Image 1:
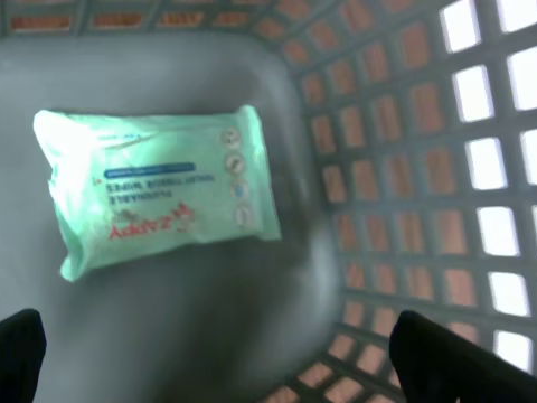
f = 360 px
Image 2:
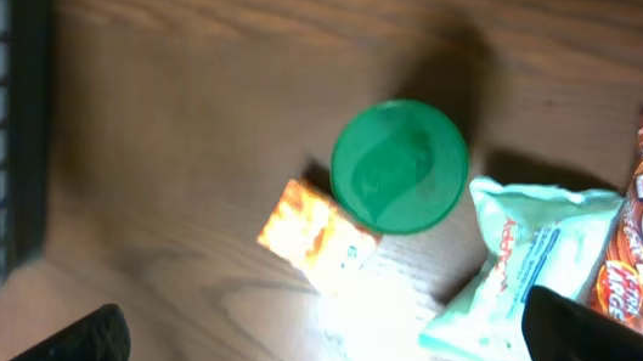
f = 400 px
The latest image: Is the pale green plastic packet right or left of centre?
right
